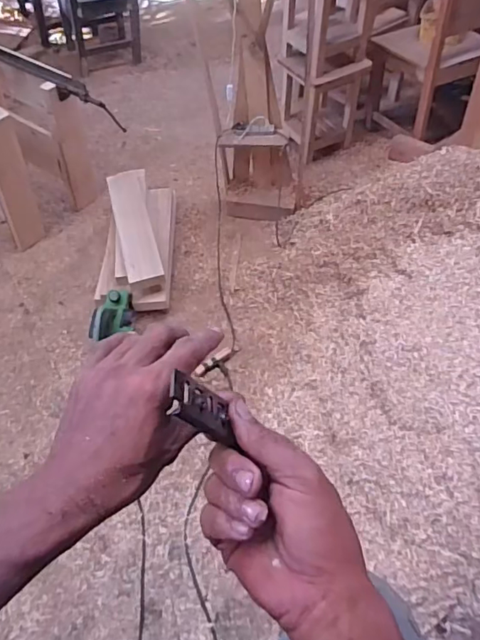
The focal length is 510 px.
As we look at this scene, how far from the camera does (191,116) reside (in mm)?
2512

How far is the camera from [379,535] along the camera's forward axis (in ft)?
4.49

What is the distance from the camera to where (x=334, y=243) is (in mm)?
1819

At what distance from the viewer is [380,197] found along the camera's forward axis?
5.708 feet

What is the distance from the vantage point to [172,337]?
0.41 metres

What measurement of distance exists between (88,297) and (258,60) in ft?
3.48

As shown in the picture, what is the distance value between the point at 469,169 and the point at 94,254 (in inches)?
55.06

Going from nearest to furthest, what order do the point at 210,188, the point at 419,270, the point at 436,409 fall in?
the point at 436,409 < the point at 419,270 < the point at 210,188

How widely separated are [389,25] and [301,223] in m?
1.07

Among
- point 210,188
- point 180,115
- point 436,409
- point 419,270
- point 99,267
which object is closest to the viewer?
point 436,409

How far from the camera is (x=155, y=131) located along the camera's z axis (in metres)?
2.52

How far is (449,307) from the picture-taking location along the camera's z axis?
1.49 meters

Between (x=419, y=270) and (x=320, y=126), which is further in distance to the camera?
(x=320, y=126)

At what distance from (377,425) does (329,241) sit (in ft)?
2.27

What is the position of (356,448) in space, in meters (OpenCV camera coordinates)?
(0.298, 0.324, 1.448)

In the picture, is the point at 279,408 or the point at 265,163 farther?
the point at 265,163

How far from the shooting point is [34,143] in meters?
1.97

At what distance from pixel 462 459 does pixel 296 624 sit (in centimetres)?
101.6

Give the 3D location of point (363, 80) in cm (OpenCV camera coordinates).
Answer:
(54.2, -107.0, 219.3)

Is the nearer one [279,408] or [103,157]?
[279,408]

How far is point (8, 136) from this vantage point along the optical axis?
1.68 metres

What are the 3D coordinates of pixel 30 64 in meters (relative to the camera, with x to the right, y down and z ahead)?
(-0.767, -0.937, 1.680)

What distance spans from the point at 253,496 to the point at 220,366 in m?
1.46
